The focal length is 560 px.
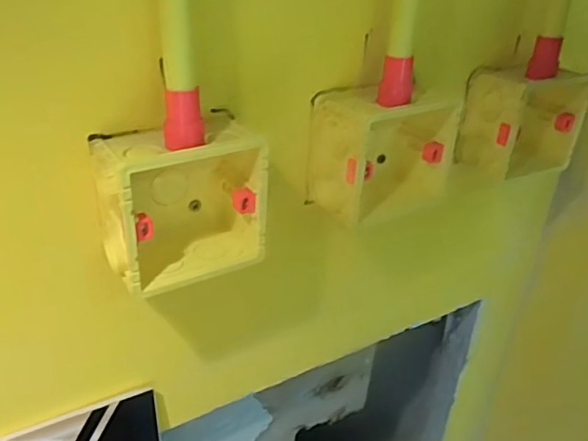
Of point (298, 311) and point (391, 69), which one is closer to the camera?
point (391, 69)

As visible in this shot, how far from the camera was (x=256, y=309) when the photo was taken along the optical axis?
17.20 inches

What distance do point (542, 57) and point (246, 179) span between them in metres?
0.266

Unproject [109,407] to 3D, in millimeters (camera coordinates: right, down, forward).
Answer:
(-130, 132, 384)

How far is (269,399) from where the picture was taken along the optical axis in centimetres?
54.0

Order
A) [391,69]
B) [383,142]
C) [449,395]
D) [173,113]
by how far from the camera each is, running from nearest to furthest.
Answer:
1. [173,113]
2. [391,69]
3. [383,142]
4. [449,395]

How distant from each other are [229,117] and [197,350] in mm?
183

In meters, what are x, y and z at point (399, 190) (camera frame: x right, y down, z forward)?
(0.083, -0.023, 0.445)

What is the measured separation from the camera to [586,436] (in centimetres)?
62.8

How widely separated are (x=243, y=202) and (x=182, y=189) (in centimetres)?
4.5

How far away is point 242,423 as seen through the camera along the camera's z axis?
21.13 inches

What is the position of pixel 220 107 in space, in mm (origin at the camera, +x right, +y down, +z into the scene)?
(-45, -69, 337)

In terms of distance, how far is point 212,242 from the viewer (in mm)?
351

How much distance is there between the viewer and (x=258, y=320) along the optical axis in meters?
0.440

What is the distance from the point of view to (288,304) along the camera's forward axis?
44.8cm

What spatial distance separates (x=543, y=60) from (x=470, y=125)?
2.77 inches

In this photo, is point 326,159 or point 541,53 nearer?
point 326,159

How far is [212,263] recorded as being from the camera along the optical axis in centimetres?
33.8

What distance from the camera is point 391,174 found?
44.0cm

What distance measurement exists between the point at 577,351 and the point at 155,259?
487 mm

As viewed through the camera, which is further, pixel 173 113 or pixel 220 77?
pixel 220 77

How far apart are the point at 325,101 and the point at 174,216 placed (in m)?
0.126

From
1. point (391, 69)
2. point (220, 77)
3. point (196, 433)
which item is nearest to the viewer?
point (220, 77)
